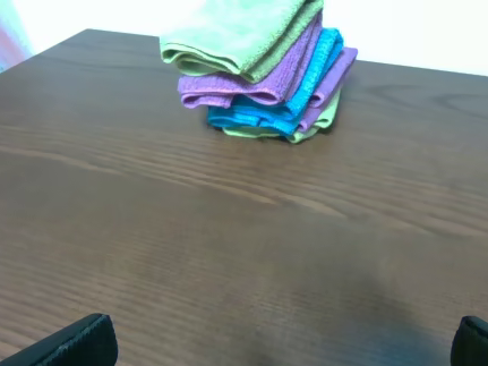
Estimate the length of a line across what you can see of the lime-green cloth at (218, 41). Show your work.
Actual size ~ 12.3 cm
Edges: (160, 41), (294, 41)
Apparent size = 294 - 160 = 134 px
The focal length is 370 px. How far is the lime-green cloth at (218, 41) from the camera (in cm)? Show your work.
Distance = focal length * actual size / apparent size = 370 * 12.3 / 134 = 34.0 cm
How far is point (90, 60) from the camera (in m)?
0.56
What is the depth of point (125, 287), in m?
0.27
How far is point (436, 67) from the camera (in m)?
0.58
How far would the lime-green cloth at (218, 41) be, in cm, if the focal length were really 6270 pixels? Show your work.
Distance = focal length * actual size / apparent size = 6270 * 12.3 / 134 = 575.5 cm
